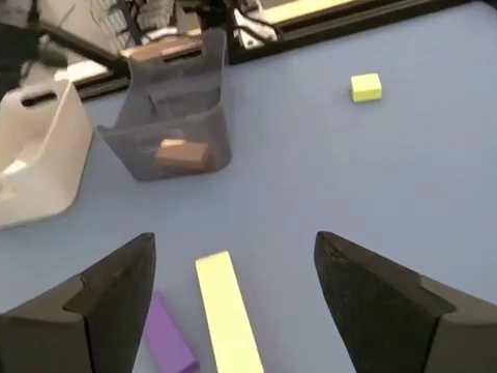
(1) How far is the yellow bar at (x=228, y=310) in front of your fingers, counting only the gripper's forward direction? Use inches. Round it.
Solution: 4 inches
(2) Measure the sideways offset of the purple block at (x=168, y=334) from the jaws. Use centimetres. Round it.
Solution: left 4 centimetres
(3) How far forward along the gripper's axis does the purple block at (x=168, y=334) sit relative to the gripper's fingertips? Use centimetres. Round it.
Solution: 10 centimetres
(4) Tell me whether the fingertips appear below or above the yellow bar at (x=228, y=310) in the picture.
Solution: above
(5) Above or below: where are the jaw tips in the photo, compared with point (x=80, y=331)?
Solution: above
